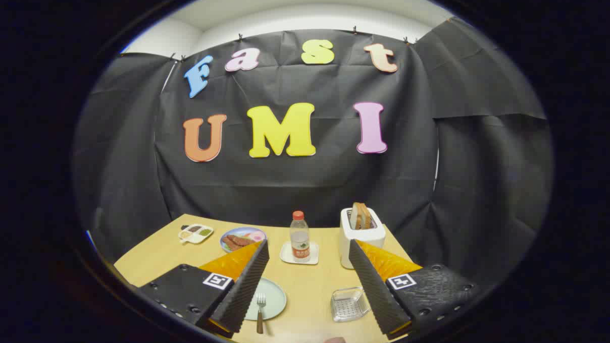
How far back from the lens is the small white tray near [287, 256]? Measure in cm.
49.8 cm

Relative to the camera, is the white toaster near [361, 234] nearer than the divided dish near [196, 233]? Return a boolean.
True

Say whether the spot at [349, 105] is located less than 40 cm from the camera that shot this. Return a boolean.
False

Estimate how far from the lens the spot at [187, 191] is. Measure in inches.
32.1 in

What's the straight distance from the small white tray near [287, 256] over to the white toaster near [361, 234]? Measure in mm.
281 mm

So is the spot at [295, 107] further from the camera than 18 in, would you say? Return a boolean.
True

